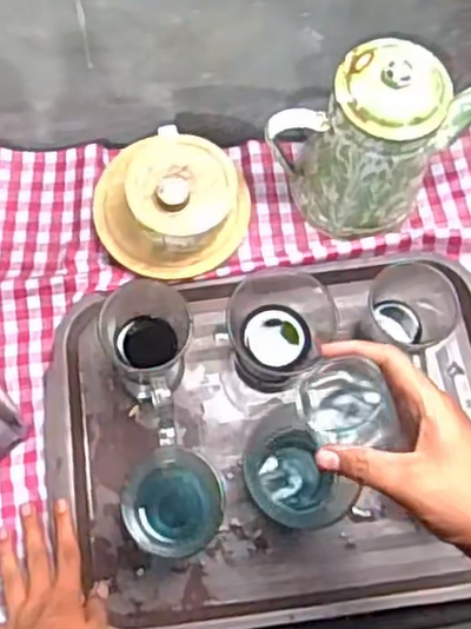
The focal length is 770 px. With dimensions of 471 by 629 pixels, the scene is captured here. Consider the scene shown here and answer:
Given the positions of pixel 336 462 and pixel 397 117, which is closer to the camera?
pixel 336 462

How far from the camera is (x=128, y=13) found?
62.7 cm

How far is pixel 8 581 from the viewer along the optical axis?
2.211ft

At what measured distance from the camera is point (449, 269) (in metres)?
0.784

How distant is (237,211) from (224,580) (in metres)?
0.334

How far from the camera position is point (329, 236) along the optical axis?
788 millimetres

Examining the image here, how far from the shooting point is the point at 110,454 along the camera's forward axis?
2.407 ft

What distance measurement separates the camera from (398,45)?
0.628 m

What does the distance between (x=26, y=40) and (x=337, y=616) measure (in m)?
0.570

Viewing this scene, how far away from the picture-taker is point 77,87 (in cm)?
72.8

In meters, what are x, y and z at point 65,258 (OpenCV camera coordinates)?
(-0.176, -0.059, 0.778)

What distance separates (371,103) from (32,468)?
446mm

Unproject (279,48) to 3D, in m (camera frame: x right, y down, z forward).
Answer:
(0.043, -0.257, 0.715)

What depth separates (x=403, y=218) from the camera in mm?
785

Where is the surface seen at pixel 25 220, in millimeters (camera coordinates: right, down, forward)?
(-225, -101, 798)

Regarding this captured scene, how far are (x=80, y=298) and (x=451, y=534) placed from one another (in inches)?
16.71

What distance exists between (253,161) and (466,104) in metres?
0.241

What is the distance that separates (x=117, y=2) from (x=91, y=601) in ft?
1.644

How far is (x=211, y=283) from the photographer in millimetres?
749
